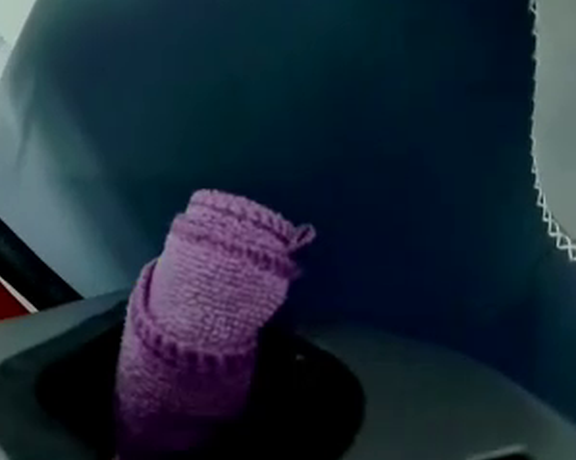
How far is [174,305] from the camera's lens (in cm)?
7.9

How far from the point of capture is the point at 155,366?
0.077 m

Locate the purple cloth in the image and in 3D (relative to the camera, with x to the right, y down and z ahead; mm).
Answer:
(199, 324), at (-23, 27, 79)

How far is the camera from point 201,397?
84 mm

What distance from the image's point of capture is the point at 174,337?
7.7 centimetres

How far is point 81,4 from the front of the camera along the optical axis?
112 millimetres

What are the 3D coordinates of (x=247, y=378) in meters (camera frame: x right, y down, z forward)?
(-0.010, 0.046, 0.091)

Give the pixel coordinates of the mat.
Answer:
(305,33)

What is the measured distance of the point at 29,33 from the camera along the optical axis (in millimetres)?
130

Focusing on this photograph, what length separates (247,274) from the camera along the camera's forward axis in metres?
0.084

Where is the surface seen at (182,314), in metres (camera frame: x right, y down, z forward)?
(-0.028, 0.024, 0.079)

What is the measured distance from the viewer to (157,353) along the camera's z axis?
7.7 cm
